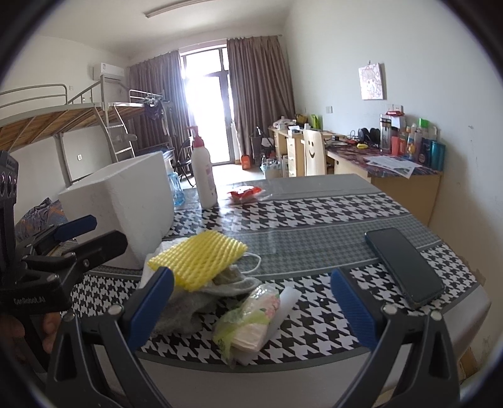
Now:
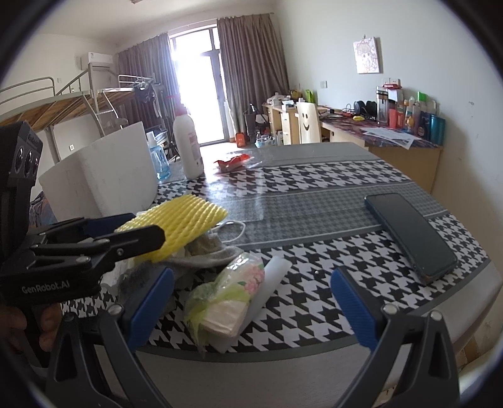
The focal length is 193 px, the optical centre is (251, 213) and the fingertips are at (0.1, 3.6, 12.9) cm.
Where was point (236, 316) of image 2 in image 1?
[259, 336]
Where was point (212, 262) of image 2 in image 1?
[236, 292]
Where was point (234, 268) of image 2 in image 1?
[256, 297]
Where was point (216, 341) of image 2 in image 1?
[241, 356]
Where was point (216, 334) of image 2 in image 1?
[243, 350]
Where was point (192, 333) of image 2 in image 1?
[223, 349]
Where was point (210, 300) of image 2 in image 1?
[238, 323]
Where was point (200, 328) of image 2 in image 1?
[231, 345]
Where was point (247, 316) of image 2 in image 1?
[266, 335]
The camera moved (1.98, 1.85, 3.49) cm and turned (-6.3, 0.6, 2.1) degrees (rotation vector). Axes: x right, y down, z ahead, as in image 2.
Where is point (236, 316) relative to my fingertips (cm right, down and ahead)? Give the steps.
Same point in image 1: (259, 336)
Lens distortion: too large to triangulate
Estimated depth ≈ 12.0 cm
Right of the camera ≈ -1.1 cm
Down from the camera ≈ 7.2 cm
Offset = (right, down, depth) - fingertips = (-1.1, 7.2, 12.0) - (0.1, 3.6, 12.9) = (-1.2, 3.6, -0.9) cm
Between the fingers? no
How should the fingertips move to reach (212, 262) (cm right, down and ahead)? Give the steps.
Same point in image 1: (236, 292)
Lens distortion: small
With the camera's turn undone = (236, 292) rotated by (6.3, -0.6, -2.1) degrees = (237, 269)
Shift in x = 237 - 212 = 25 px
Pixels from centre = 237 - 251 = -14 px
Depth = (focal length × move right - pixels from centre × move ahead) / shift = (193 × 1.98 - (-14) × 3.49) / 25 = (382.14 - (-48.86)) / 25 = 431 / 25 = 17.2 cm
Right of the camera ≈ -3.7 cm
Down from the camera ≈ 4.5 cm
Offset = (right, down, depth) - fingertips = (-3.7, 4.5, 17.2) - (0.1, 3.6, 12.9) = (-3.8, 0.9, 4.3) cm
Between the fingers? no
